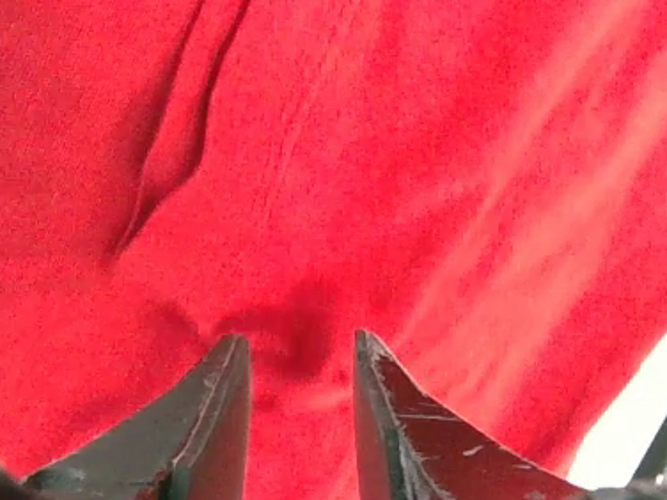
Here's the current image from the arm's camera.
excess range of point <458, 208> relative to point <185, 162>: 3 centimetres
excess range of point <488, 103> relative to point <31, 213>: 3 centimetres
excess range of point <463, 247> relative to point <68, 144>: 5 centimetres
point <41, 66> distance to camera: 14 centimetres
Euclidean distance point <68, 144> to point <458, 208>: 10 centimetres
